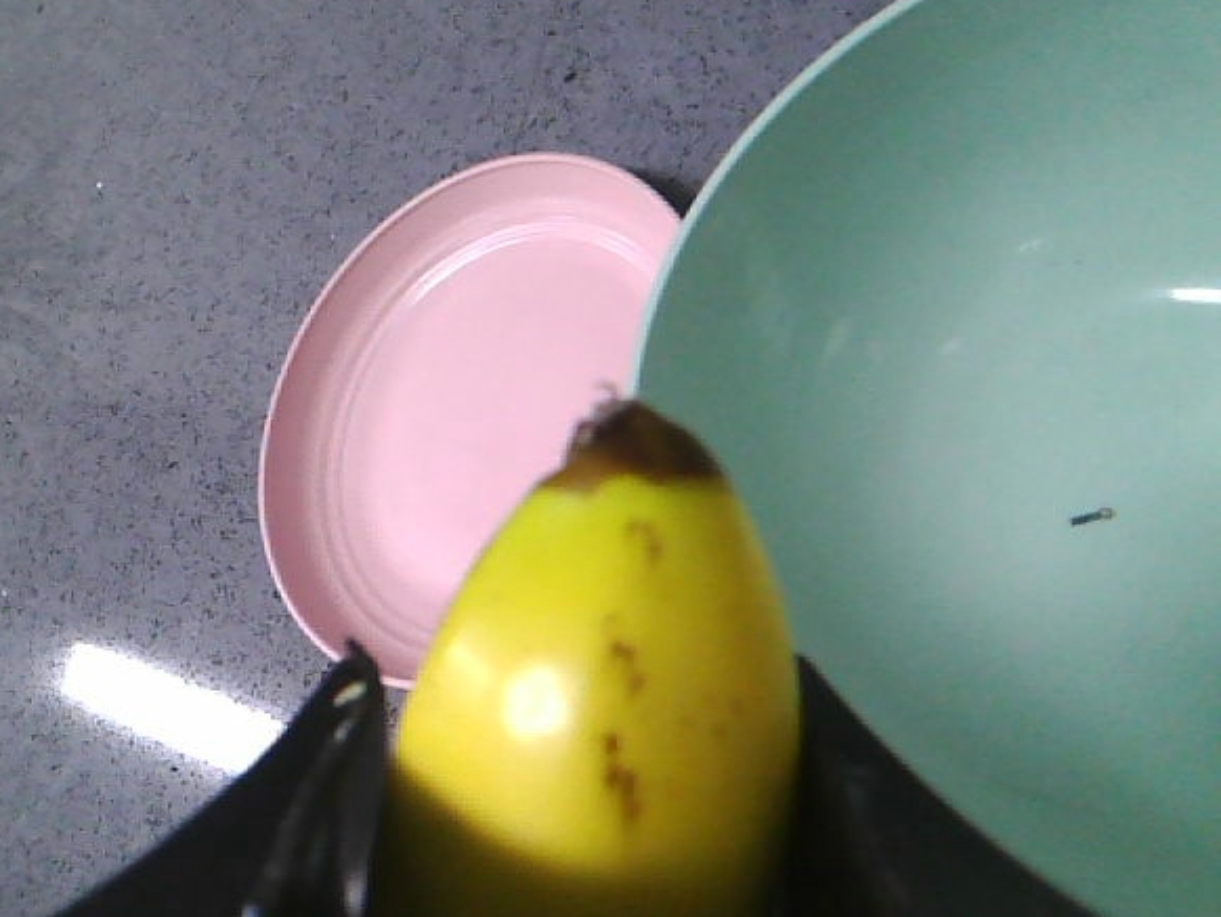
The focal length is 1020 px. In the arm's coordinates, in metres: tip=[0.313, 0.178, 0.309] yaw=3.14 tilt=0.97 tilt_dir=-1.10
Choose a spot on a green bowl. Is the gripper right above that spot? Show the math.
Green bowl: at (934, 326)
Where the gripper would land: (563, 729)
Error right in the picture ≈ 0.023 m
Error up in the picture ≈ 0.128 m
Picture right, in the arm's axes = (cos(yaw), sin(yaw)) = (cos(3.14), sin(3.14)) = (-1.000, 0.002)
Picture up, in the arm's axes = (-sin(yaw), cos(yaw)) = (-0.002, -1.000)
Move = error right × picture right + error up × picture up = 0.023 × (-1.000, 0.002) + 0.128 × (-0.002, -1.000) = (-0.023, -0.128) m
Target = tip + move = (0.313, 0.178) + (-0.023, -0.128) = (0.290, 0.050) m
Length of the move = √((-0.023)² + (-0.128)²) = 0.130 m
Lined up (within 0.02 m)? 0.130 ≥ 0.02, so no
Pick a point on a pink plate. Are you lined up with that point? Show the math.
Pink plate: at (450, 357)
Where the gripper would land: (563, 729)
Error right in the picture ≈ -0.157 m
Error up in the picture ≈ 0.192 m
Picture right, in the arm's axes = (cos(yaw), sin(yaw)) = (cos(3.14), sin(3.14)) = (-1.000, 0.002)
Picture up, in the arm's axes = (-sin(yaw), cos(yaw)) = (-0.002, -1.000)
Move = error right × picture right + error up × picture up = -0.157 × (-1.000, 0.002) + 0.192 × (-0.002, -1.000) = (0.157, -0.192) m
Target = tip + move = (0.313, 0.178) + (0.157, -0.192) = (0.470, -0.014) m
Length of the move = √(0.157² + (-0.192)²) = 0.248 m
Lined up (within 0.02 m)? 0.248 ≥ 0.02, so no
